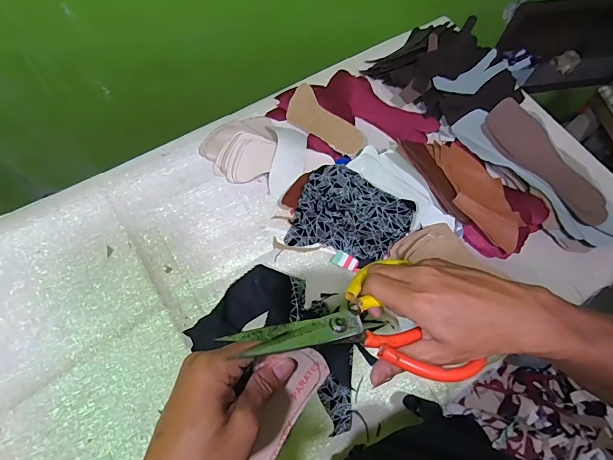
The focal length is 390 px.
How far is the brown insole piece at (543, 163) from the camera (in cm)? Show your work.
Opposite edges: (491, 111), (607, 218)
Real size ≈ 27.4 cm
Apparent size = √((607 - 491)² + (218 - 111)²) = 158 px
Distance = focal length × real size / apparent size = 390 × 27.4 / 158 = 67.6 cm
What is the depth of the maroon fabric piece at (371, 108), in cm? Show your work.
Opposite edges: (328, 83), (426, 140)
Real size ≈ 21.8 cm
Apparent size = √((426 - 328)² + (140 - 83)²) = 113 px
Distance = focal length × real size / apparent size = 390 × 21.8 / 113 = 75.2 cm
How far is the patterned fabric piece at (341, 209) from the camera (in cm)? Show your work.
Opposite edges: (300, 193), (409, 232)
Real size ≈ 18.5 cm
Apparent size = √((409 - 300)² + (232 - 193)²) = 116 px
Distance = focal length × real size / apparent size = 390 × 18.5 / 116 = 62.2 cm
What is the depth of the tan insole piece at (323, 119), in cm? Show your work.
Opposite edges: (292, 97), (355, 154)
Real size ≈ 15.4 cm
Apparent size = √((355 - 292)² + (154 - 97)²) = 85 px
Distance = focal length × real size / apparent size = 390 × 15.4 / 85 = 70.7 cm
